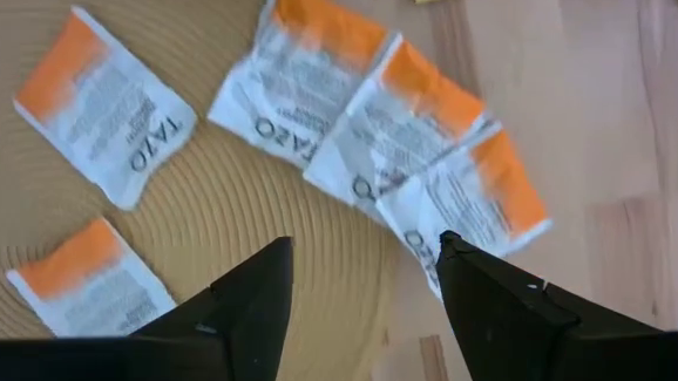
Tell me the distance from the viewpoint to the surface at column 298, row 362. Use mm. 222 millimetres.
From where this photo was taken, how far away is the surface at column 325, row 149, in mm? 187 millimetres.
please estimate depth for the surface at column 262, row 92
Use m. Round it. 0.19 metres.
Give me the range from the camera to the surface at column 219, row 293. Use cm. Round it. 7 centimetres.
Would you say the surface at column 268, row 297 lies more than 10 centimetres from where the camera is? No.
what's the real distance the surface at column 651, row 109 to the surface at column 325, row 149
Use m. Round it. 0.17 metres.
